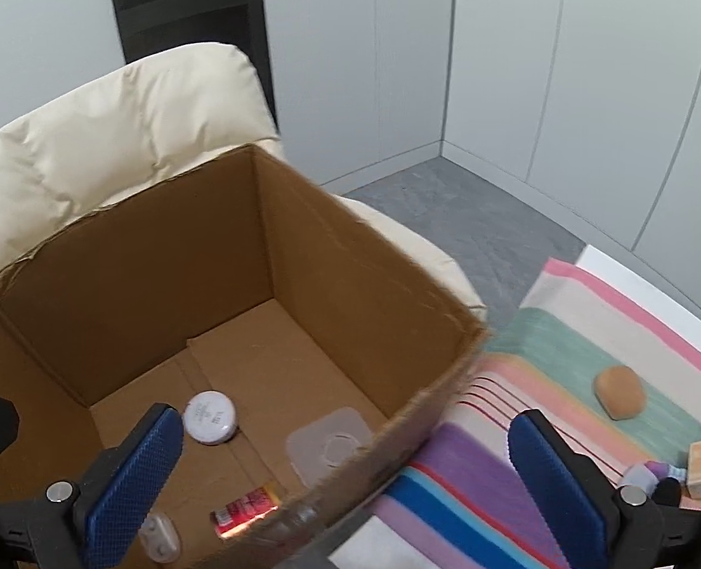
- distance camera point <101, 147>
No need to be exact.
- Roughly 42 centimetres.
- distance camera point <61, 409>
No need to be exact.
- Roughly 29 centimetres.
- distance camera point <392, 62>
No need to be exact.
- Roughly 116 centimetres.
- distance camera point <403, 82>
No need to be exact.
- Roughly 124 centimetres.
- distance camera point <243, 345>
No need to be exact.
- Roughly 44 centimetres.
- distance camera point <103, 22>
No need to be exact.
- Roughly 58 centimetres.
